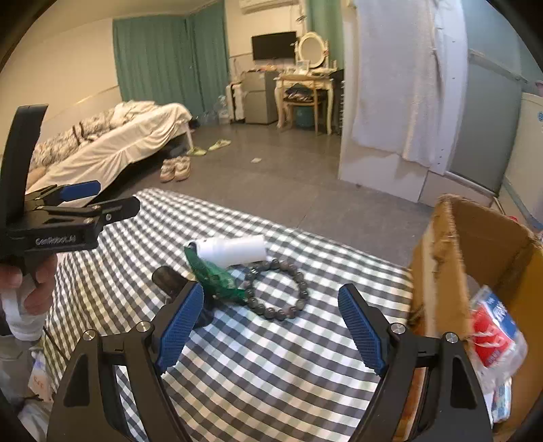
Relative to the camera, the spot at (231, 301) sits at a depth of 225 millimetres.
A string stretched from the spot at (348, 92) to the spot at (385, 74) would measure 265 millimetres.
Looking through the camera, the spot at (384, 72) is about 781 millimetres away.
The range from the camera to the spot at (348, 92) is 998 millimetres.
The segment joining the spot at (284, 290) and the spot at (405, 304) has a length of 140 millimetres.
The spot at (284, 290) appears at a camera distance of 229 millimetres.
The estimated depth of the spot at (385, 74) from the camera is 793 millimetres.
From the lens, the spot at (405, 304) is about 189 millimetres away.
